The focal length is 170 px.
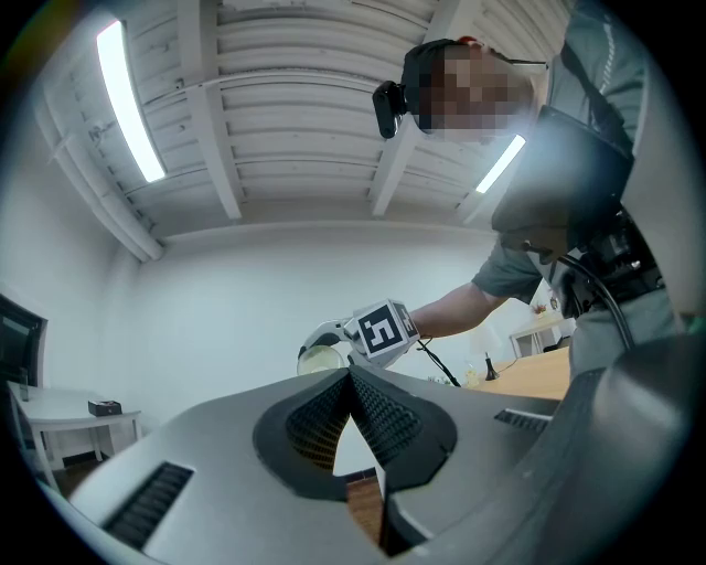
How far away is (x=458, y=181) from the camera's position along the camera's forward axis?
1.65 meters

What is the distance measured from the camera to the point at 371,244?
173.9 centimetres

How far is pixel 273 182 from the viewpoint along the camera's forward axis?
4.416 feet

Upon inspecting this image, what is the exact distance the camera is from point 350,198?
1.71 metres

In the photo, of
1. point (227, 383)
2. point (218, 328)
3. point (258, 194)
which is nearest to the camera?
point (227, 383)

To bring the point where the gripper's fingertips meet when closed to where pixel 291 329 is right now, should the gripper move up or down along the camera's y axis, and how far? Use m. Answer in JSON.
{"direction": "down", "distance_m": 0.352}

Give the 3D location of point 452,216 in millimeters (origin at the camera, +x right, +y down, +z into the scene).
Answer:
(1439, -905, 2079)

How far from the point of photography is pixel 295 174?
4.396 ft

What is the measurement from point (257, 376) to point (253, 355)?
16.7 cm

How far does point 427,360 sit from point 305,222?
1.73 m

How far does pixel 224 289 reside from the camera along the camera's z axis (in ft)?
4.28

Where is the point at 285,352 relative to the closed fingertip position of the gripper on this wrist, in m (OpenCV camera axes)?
(-0.534, 0.518, 1.077)

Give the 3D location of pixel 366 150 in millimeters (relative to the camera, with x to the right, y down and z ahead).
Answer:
(130, -1159, 1261)

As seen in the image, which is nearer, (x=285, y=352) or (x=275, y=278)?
(x=285, y=352)

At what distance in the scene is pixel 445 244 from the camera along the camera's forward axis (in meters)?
1.93

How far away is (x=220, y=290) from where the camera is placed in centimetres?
129.2

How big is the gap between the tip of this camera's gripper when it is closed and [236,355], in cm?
145.3

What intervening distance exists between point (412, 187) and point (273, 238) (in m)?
1.62

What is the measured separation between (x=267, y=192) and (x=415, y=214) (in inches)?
66.29

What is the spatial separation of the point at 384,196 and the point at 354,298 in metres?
1.02

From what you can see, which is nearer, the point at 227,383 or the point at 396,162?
the point at 227,383

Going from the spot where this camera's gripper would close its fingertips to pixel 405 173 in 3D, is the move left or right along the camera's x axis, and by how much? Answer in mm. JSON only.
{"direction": "right", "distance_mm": 542}

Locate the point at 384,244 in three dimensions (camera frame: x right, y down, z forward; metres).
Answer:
(0.350, -0.387, 1.762)

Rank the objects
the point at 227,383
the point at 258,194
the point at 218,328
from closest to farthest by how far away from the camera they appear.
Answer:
the point at 227,383, the point at 218,328, the point at 258,194

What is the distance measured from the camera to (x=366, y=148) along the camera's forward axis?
4.075ft

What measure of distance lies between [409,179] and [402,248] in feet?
2.52

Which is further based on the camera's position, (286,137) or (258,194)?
(258,194)
